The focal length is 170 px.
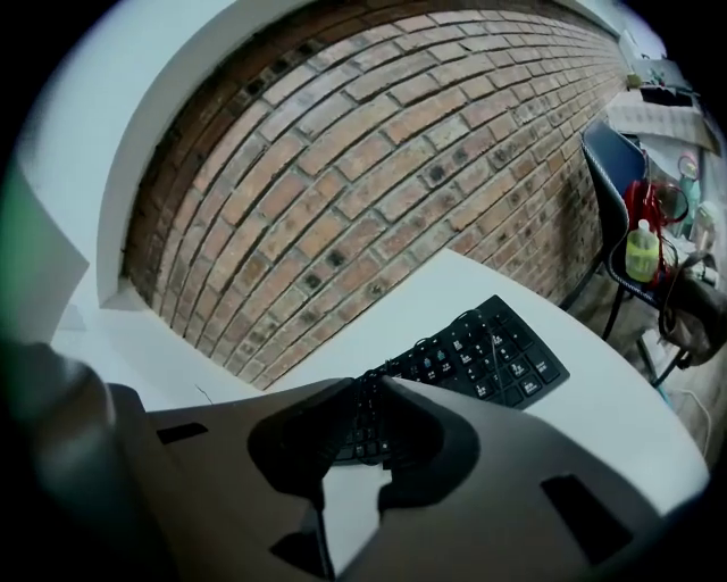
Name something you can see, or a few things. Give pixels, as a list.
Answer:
- green bottle (643, 252)
- keyboard (490, 354)

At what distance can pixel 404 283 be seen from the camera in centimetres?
37.0

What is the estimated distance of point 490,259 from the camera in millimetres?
389

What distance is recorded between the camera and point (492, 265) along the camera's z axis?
39.8 cm
